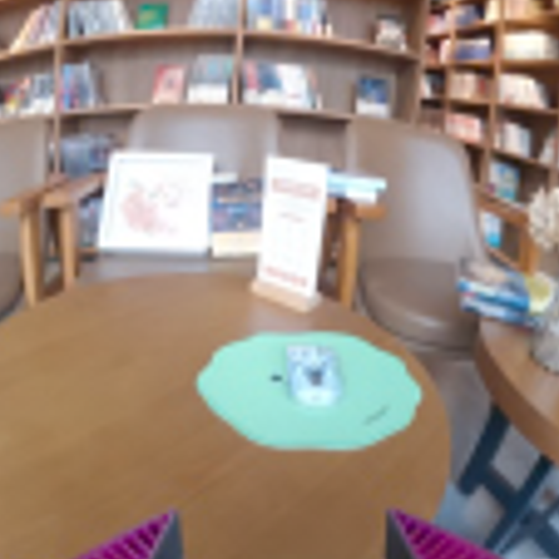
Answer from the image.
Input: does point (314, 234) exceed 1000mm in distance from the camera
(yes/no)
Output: no
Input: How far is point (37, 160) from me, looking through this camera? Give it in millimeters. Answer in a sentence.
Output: Point (37, 160) has a depth from the camera of 1131mm.
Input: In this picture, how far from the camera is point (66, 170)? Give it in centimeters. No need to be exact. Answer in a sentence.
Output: The camera sees point (66, 170) at a depth of 194cm.
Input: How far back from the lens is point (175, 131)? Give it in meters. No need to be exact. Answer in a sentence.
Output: Point (175, 131) lies at roughly 1.21m from the camera.
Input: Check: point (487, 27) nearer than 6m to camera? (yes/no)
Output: yes
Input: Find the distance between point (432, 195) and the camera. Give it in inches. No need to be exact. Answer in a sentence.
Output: The estimated depth of point (432, 195) from the camera is 51in.
